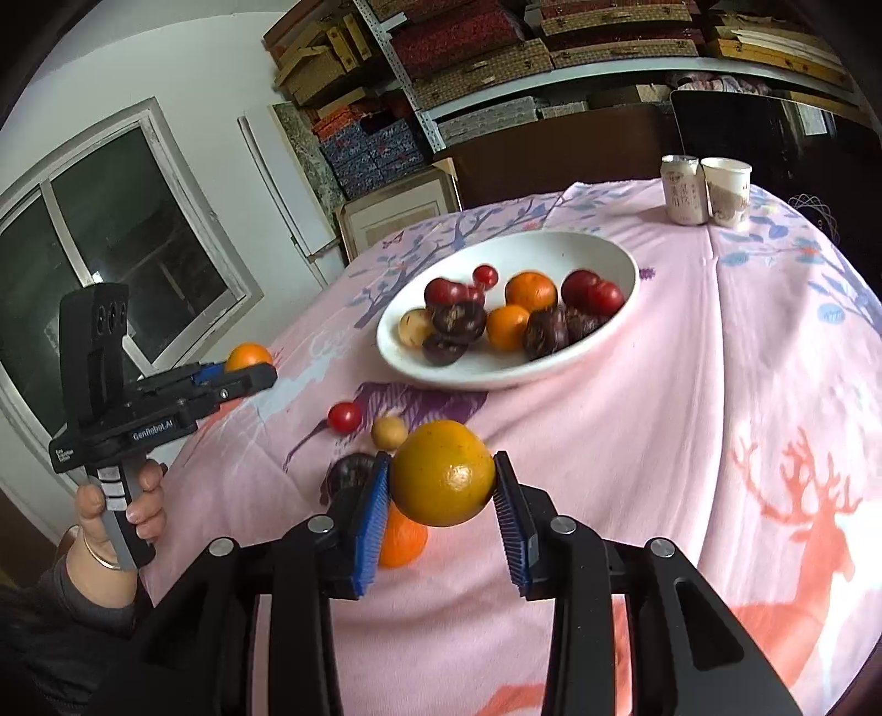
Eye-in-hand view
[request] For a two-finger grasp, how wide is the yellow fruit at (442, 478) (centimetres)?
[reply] 3.4 centimetres
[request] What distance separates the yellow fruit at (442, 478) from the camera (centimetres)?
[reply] 10.0 centimetres
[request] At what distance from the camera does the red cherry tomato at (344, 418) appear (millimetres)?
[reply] 277 millimetres
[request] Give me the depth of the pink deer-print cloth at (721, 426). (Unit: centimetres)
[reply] 15.0 centimetres
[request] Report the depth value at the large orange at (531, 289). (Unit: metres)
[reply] 0.266 metres
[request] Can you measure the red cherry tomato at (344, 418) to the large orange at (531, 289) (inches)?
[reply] 7.4 inches
